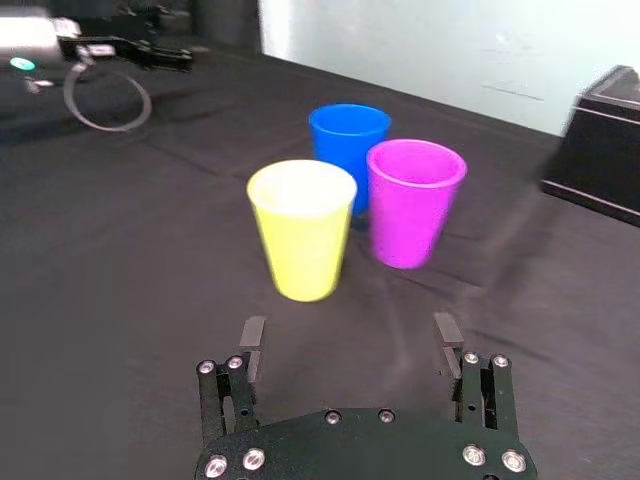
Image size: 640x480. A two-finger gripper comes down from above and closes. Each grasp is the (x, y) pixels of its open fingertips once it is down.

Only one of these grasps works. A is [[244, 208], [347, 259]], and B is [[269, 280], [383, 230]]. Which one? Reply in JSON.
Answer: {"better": "A", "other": "slips"}

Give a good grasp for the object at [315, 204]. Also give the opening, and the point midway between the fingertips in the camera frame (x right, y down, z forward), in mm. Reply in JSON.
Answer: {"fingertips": [[237, 225], [369, 221]], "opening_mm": 86, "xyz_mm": [-13, -15, 258]}

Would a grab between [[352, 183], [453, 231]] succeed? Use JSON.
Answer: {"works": true}

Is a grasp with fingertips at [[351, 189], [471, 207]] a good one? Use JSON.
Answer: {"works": true}

